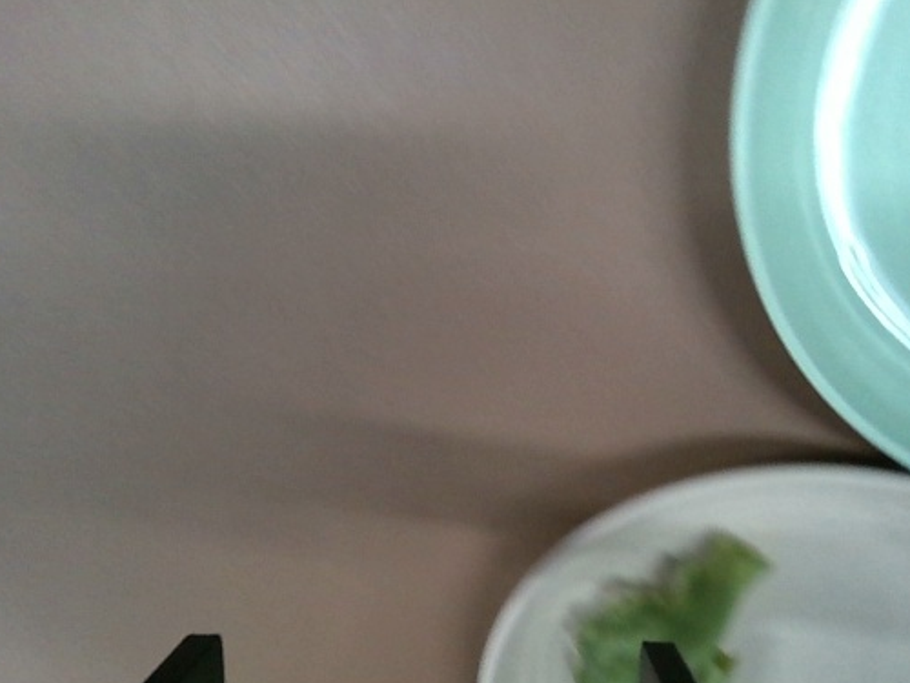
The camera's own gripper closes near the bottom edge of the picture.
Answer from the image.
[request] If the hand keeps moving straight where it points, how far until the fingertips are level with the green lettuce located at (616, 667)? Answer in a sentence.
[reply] Projected onto the approach axis, the distance from the fingertips to the green lettuce located at (616, 667) comes to 51 millimeters.
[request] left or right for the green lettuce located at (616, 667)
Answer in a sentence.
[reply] Measured against the claw, the green lettuce located at (616, 667) lies right.
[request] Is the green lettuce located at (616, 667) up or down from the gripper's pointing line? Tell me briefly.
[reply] The gripper should go down.
